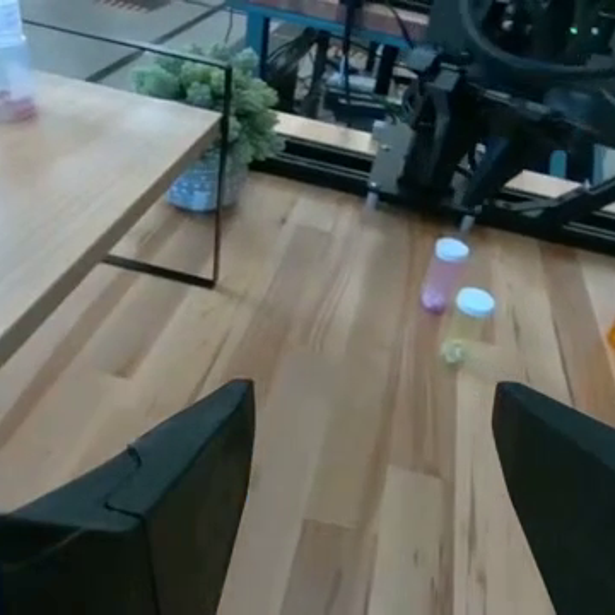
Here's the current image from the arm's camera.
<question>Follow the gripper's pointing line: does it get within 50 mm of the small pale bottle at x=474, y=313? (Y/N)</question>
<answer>N</answer>
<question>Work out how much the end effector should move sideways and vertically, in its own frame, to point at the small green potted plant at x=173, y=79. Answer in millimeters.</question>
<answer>The gripper should go 148 mm left and 82 mm up.</answer>
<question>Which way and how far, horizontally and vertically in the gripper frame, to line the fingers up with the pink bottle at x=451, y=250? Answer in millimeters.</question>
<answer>Aligning the claw with the pink bottle at x=451, y=250 in the end effector's frame takes 83 mm right and 50 mm down.</answer>
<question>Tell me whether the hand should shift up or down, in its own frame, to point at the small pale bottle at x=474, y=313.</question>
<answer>In gripper coordinates, the vertical direction toward the small pale bottle at x=474, y=313 is down.</answer>
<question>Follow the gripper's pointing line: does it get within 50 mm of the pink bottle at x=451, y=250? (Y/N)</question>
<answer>N</answer>
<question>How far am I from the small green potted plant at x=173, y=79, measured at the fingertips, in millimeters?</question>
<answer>About 439 mm.</answer>
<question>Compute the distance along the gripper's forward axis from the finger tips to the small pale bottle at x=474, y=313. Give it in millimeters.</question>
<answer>Something like 273 mm.</answer>
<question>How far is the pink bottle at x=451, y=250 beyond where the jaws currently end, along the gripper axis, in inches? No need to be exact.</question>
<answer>Around 13 in forward.</answer>
